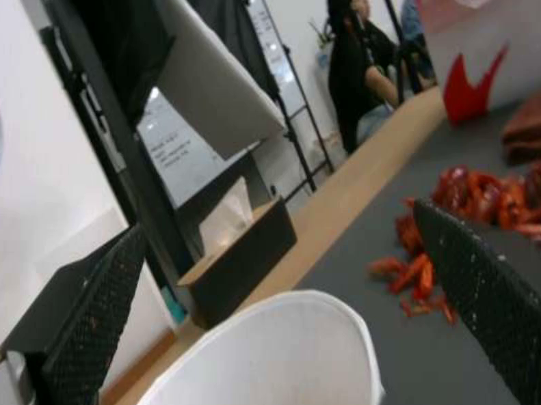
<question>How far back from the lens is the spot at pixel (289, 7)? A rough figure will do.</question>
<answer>From the lens, the spot at pixel (289, 7) is about 333 centimeters away.</answer>
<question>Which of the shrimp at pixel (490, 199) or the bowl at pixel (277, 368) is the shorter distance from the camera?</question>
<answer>Weighing the shrimp at pixel (490, 199) against the bowl at pixel (277, 368) for camera distance, the nearer is the bowl.</answer>
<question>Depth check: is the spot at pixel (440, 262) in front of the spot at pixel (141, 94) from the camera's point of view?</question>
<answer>yes</answer>
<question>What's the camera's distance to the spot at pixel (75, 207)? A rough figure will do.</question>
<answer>The spot at pixel (75, 207) is at a depth of 63 centimeters.</answer>
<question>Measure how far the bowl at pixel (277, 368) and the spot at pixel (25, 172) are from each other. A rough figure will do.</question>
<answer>The distance separating the bowl at pixel (277, 368) and the spot at pixel (25, 172) is roughly 55 centimeters.</answer>
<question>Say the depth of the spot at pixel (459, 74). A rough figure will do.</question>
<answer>From where the picture was taken, the spot at pixel (459, 74) is about 63 centimeters away.</answer>
